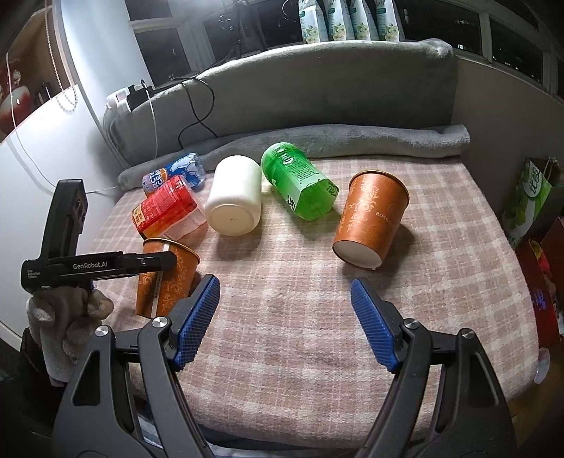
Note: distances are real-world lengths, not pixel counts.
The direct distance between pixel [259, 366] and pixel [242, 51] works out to 129 cm.
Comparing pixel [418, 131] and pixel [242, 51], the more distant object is pixel [242, 51].
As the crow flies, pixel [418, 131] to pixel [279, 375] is 39 cm.
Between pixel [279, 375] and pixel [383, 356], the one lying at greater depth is pixel [279, 375].
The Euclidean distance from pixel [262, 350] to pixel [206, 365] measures 6 cm.
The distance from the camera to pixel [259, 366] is 17 cm.
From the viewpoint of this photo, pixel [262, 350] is 18 cm away.
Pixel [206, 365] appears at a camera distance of 17 cm.
